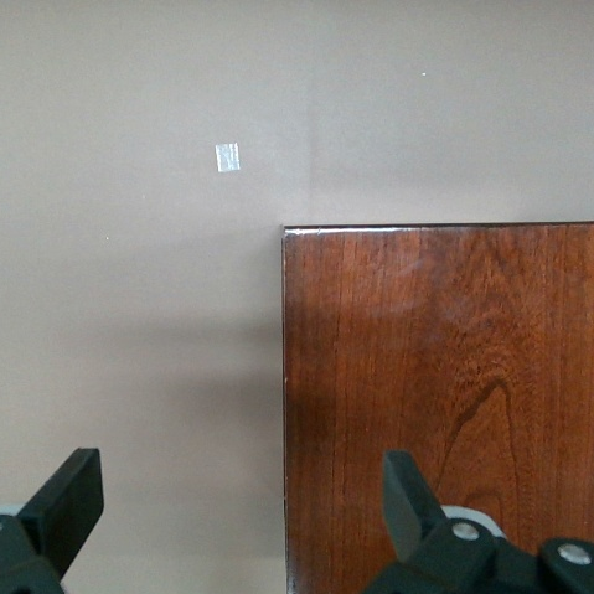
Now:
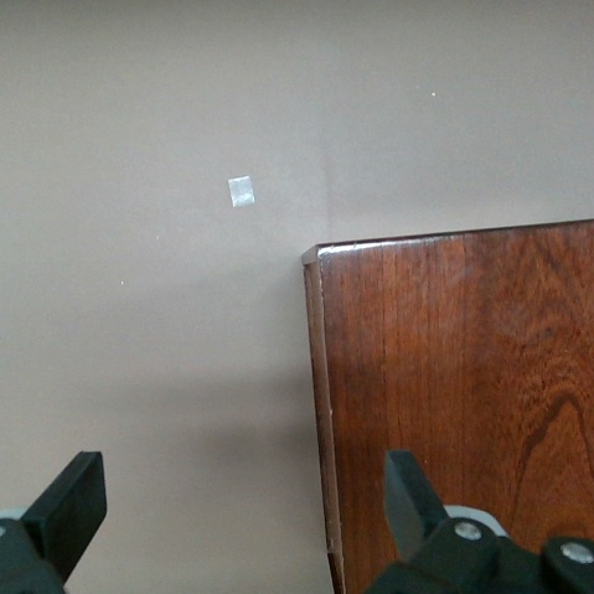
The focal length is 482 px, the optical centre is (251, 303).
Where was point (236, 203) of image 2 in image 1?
[221, 169]
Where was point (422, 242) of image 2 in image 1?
[382, 232]
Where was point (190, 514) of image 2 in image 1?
[161, 456]
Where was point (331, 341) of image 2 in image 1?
[290, 317]
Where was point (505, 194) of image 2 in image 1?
[482, 179]
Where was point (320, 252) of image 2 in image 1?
[287, 233]
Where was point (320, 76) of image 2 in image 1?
[313, 46]
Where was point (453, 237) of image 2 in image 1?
[410, 229]
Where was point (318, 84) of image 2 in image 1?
[310, 55]
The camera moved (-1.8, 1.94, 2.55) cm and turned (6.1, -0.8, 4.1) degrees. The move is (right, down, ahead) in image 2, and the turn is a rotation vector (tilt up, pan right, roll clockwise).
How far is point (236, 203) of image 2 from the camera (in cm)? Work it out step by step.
Match in image 1: (221, 169)
Lens distortion: small
Without the rotation = (221, 169) rotated by (-6.1, 0.8, -4.1) degrees = (221, 225)
Parallax in y = 225 - 203 = 22 px
Pixels from centre = 225 - 303 = -78 px
Depth = (focal length · move down - pixels from centre · move ahead) / parallax = (482 · 1.94 - (-78) · 2.55) / 22 = (935.08 - (-198.9)) / 22 = 1133.98 / 22 = 51.5 cm
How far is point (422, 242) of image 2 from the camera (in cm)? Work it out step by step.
Match in image 1: (382, 232)
Lens distortion: small
Without the rotation = (382, 232) rotated by (-6.1, 0.8, -4.1) degrees = (384, 274)
Parallax in x = 384 - 422 = -38 px
Pixels from centre = 384 - 251 = 133 px
Depth = (focal length · move right - pixels from centre · move ahead) / parallax = (482 · (-1.8) - 133 · 2.55) / (-38) = (-867.6 - 339.15) / (-38) = -1206.75 / (-38) = 31.8 cm
